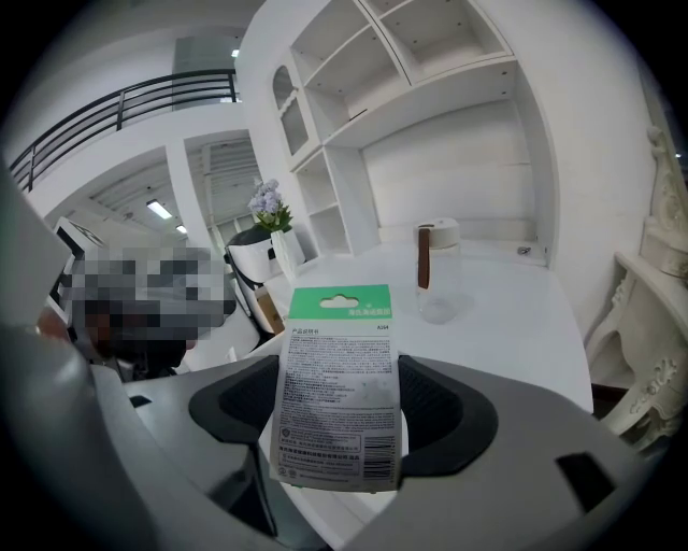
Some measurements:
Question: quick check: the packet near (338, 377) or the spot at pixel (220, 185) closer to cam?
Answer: the packet near (338, 377)

